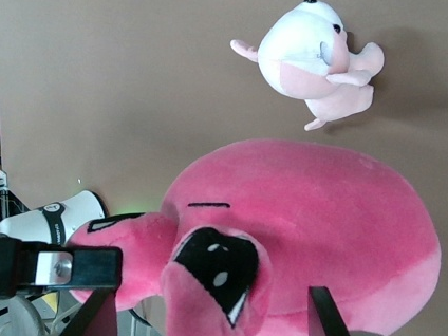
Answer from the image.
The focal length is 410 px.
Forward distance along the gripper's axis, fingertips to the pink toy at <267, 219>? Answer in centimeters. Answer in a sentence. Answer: Depth-wise, along the approach, the pink toy at <267, 219> lies in front of the fingers by 6.0 cm.
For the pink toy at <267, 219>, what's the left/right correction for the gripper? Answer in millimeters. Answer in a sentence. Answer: The sideways correction needed to align the end effector with the pink toy at <267, 219> is 27 mm to the right.
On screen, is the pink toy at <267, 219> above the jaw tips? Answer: Yes.
